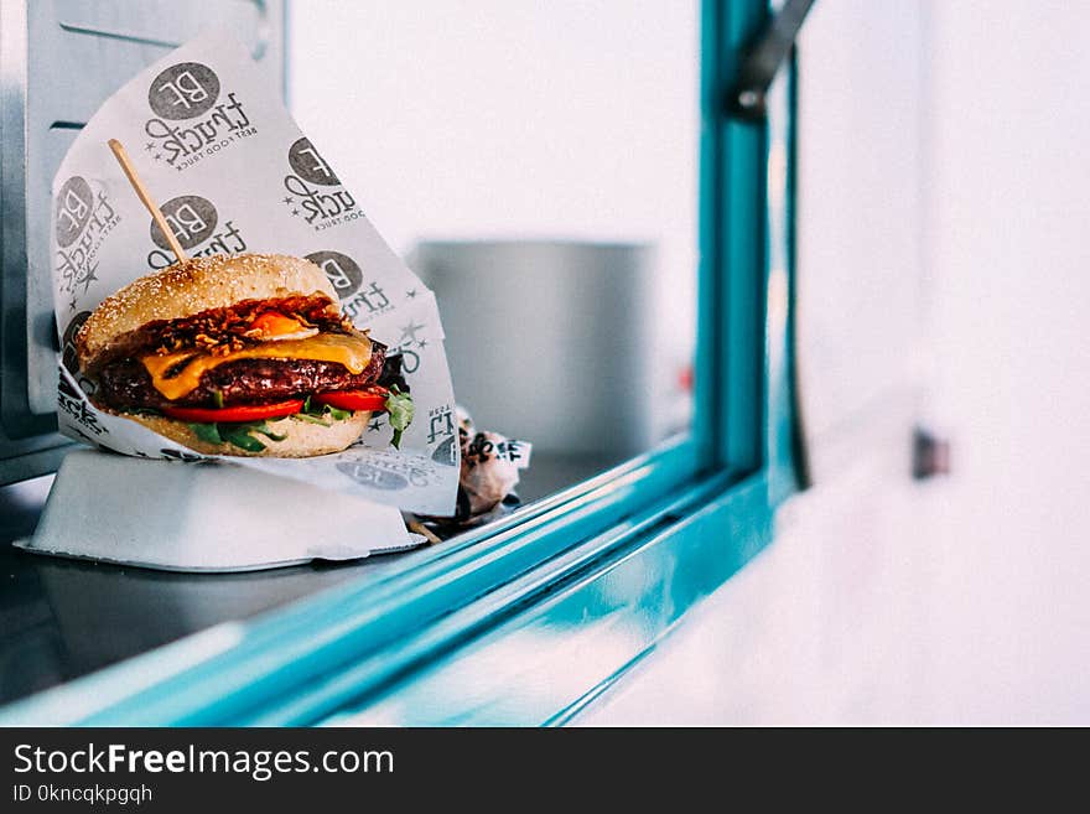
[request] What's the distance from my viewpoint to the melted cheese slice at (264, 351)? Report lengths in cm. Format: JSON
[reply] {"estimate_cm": 73.2}
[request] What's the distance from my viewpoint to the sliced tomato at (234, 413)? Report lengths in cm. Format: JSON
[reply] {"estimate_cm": 72.5}
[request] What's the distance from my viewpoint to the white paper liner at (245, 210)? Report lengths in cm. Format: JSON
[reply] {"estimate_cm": 80.6}
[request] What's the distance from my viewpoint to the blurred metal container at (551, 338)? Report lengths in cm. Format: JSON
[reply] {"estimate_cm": 112.8}
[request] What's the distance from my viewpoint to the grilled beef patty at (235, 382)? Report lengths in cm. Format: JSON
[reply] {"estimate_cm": 72.4}
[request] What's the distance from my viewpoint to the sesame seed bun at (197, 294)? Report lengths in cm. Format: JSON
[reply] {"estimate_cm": 73.7}
